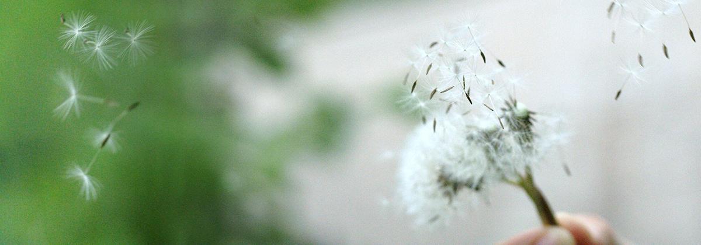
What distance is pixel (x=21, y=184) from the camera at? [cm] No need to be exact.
approximately 22 cm
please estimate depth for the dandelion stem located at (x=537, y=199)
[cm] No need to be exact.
approximately 20 cm
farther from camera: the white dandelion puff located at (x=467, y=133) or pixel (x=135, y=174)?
pixel (x=135, y=174)
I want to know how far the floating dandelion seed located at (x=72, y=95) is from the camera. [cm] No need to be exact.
approximately 20 cm
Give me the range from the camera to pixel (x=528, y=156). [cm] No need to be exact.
approximately 19 cm
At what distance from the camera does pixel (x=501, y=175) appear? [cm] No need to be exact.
approximately 20 cm
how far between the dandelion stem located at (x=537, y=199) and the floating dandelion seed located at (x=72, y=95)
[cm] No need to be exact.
approximately 12 cm
